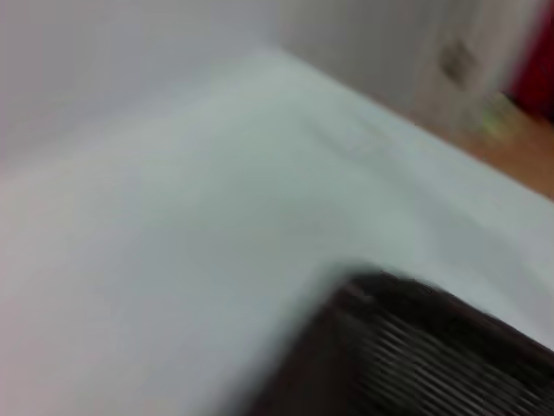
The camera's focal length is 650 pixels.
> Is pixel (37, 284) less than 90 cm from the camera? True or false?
true
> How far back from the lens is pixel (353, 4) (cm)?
93.3
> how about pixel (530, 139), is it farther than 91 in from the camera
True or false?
false
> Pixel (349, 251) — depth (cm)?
57.3
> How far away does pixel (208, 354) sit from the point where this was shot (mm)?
445
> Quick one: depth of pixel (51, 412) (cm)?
38.8
